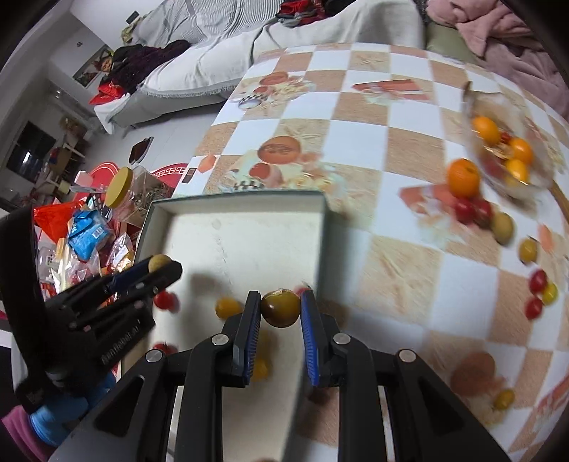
1. Taking depth into account, what's the distance between the spot at pixel x=240, y=414 and the dark brown-green round fruit located at x=280, y=307?
My estimate is 139 mm.
2. Is the gap between the camera and the dark brown-green round fruit located at x=280, y=307 smaller than 300 mm?
yes
3. Does the spot at pixel x=279, y=296 appear closer to the camera than the spot at pixel x=289, y=365 in this picture?
yes
